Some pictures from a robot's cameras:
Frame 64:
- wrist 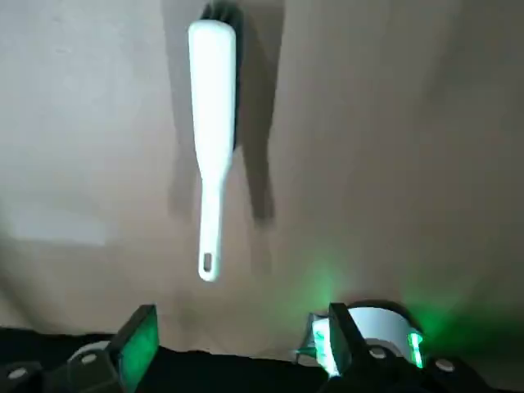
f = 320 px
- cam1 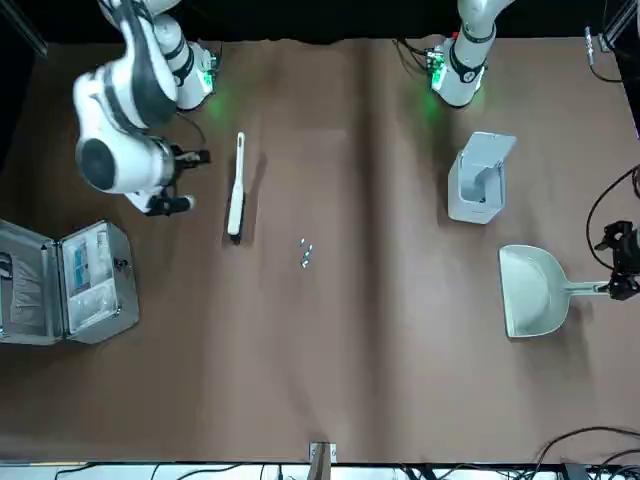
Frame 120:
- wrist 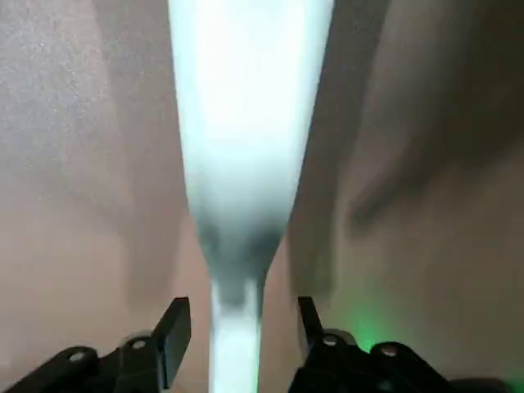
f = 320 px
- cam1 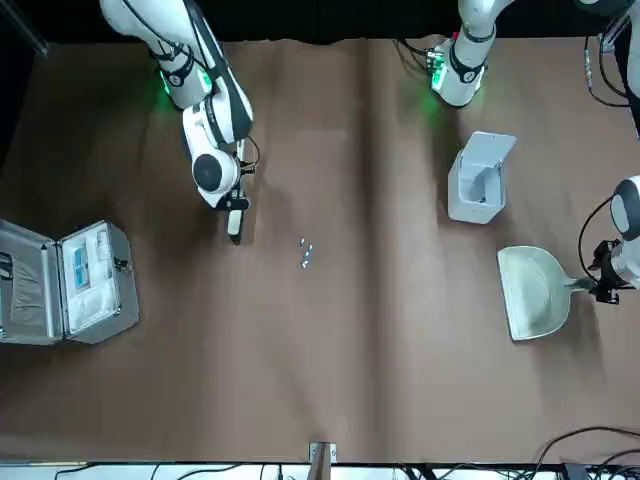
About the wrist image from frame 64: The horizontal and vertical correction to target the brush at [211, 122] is 40 millimetres to the left and 108 millimetres up.
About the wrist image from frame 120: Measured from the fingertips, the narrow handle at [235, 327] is 19 millimetres away.
